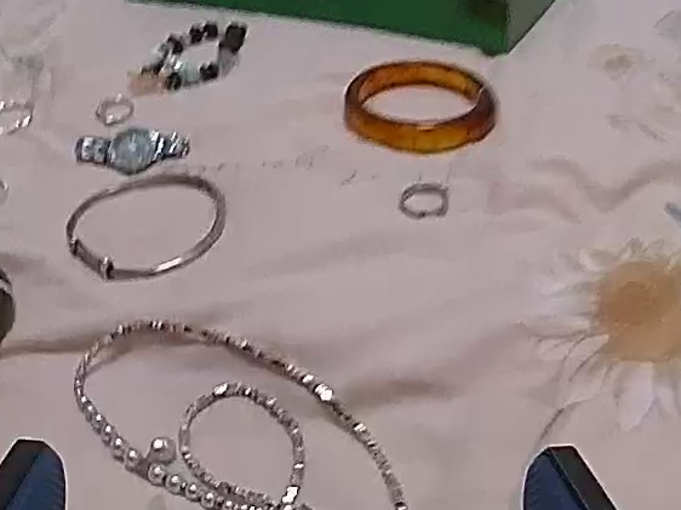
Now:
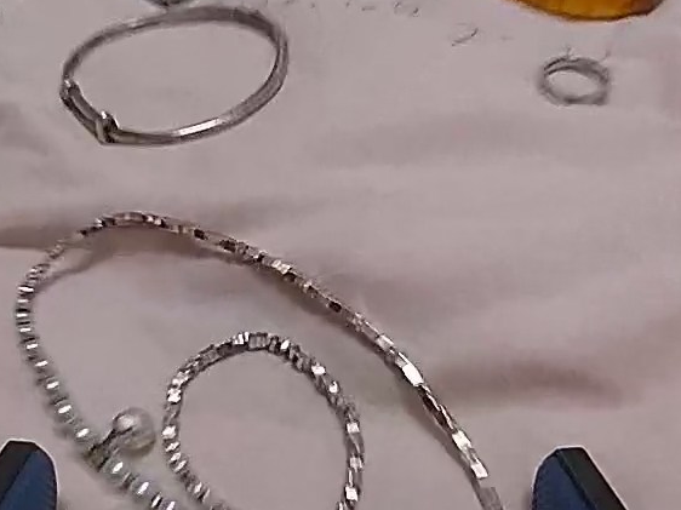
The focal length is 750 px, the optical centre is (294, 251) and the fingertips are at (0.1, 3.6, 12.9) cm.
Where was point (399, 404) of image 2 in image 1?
[320, 413]
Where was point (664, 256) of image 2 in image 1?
[484, 305]
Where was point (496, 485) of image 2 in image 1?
[382, 449]
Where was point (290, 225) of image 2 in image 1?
[240, 318]
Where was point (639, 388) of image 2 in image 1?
[465, 386]
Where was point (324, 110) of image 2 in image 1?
[254, 243]
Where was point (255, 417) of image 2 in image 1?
[235, 432]
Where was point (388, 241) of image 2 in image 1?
[304, 320]
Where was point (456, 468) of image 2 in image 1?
[357, 443]
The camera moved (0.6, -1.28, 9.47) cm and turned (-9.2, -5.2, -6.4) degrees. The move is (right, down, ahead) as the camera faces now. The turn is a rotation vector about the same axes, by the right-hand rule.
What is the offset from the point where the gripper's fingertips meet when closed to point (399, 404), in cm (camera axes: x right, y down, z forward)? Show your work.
Same point in image 1: (320, 413)
Lens distortion: small
Corrected for the turn = (320, 413) rotated by (9.2, 5.2, 6.4) degrees = (376, 297)
Parallax in y = 297 - 404 = -107 px
Pixels from centre = 297 - 251 = 46 px
Depth = (focal length * move down - pixels from centre * move ahead) / parallax = (750 * (-1.28) - 46 * 9.47) / (-107) = (-960 - 435.62) / (-107) = -1395.62 / (-107) = 13.0 cm
Right of the camera = (x - centre x) * depth / focal length = (399 - 294) * 13.0 / 750 = 1.8 cm
Down from the camera = (y - centre y) * depth / focal length = (404 - 251) * 13.0 / 750 = 2.7 cm
Offset = (right, down, depth) - fingertips = (1.8, 2.7, 13.0) - (0.1, 3.6, 12.9) = (1.7, -0.9, 0.1) cm
Between the fingers? yes
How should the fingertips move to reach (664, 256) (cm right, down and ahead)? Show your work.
Same point in image 1: (484, 305)
Lens distortion: too large to triangulate
Estimated depth ~ 14.9 cm
Right of the camera ~ 8.0 cm
Down from the camera ~ 0.1 cm
Offset = (right, down, depth) - fingertips = (8.0, 0.1, 14.9) - (0.1, 3.6, 12.9) = (7.9, -3.5, 2.0) cm
Between the fingers? no
